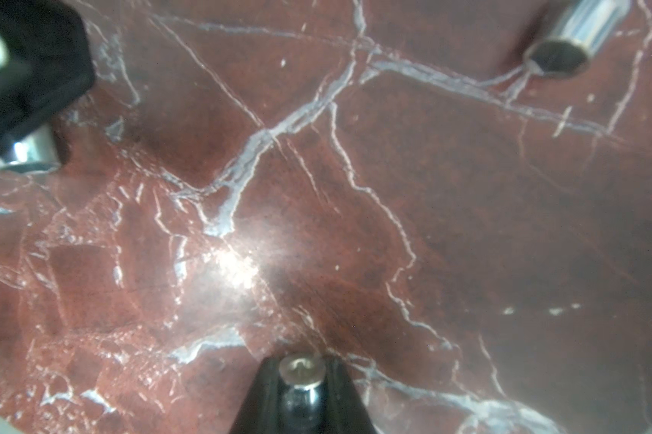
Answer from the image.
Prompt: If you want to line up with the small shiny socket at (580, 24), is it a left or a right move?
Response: right

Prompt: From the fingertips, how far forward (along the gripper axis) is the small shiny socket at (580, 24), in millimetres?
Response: 26mm

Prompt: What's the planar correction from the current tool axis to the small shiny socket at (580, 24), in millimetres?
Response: 79mm to the right, 103mm up

